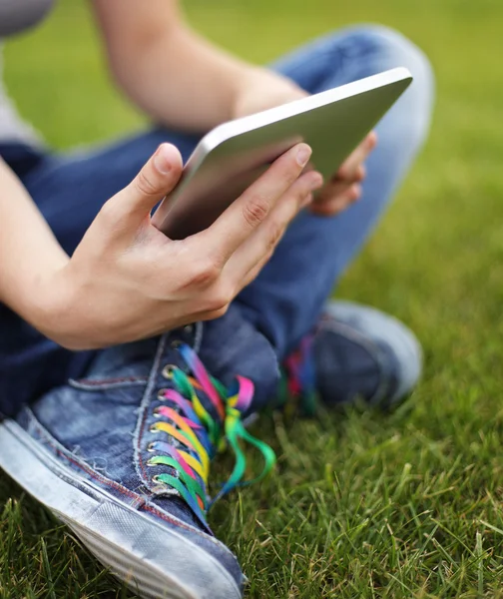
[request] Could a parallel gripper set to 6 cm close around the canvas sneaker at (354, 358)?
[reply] no
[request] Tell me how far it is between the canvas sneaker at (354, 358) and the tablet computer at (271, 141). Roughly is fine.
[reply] approx. 31 cm
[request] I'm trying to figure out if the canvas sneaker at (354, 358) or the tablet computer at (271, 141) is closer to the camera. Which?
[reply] the tablet computer
